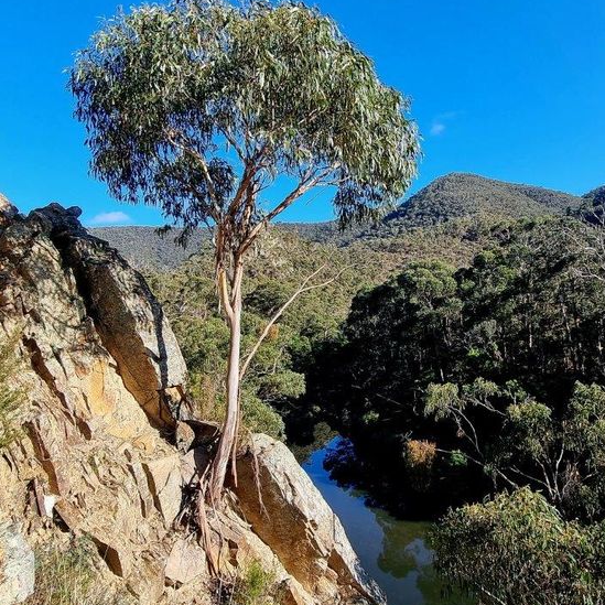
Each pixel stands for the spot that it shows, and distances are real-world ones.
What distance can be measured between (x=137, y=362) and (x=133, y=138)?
331 centimetres

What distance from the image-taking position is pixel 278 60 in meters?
6.34

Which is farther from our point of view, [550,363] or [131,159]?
[550,363]

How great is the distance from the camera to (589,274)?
19.3m

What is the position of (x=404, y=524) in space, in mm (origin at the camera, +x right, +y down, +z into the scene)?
(3719, 7971, 17751)

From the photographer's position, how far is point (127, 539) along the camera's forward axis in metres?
5.67

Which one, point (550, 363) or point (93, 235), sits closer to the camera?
point (93, 235)

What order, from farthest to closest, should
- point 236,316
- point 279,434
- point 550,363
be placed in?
point 550,363
point 279,434
point 236,316

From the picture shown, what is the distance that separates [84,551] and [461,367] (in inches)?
819

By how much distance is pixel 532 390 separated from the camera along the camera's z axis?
19.1 m

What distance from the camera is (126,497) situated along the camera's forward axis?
5.95 metres

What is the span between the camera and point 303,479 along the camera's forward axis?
270 inches

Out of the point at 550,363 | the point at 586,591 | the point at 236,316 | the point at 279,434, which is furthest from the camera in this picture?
the point at 550,363

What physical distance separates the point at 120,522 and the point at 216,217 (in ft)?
14.3

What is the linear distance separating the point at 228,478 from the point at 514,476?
38.3ft

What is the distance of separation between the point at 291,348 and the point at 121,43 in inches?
1133

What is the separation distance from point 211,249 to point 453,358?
63.4 ft

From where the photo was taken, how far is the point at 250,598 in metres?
5.82

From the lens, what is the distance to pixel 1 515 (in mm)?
4237

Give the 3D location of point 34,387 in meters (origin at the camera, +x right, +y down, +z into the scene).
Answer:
(-3.19, 1.00, 5.94)

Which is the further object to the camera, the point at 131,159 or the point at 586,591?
the point at 131,159

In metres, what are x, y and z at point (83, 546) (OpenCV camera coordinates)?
(-2.26, 2.50, 5.18)

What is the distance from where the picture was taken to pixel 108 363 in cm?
698
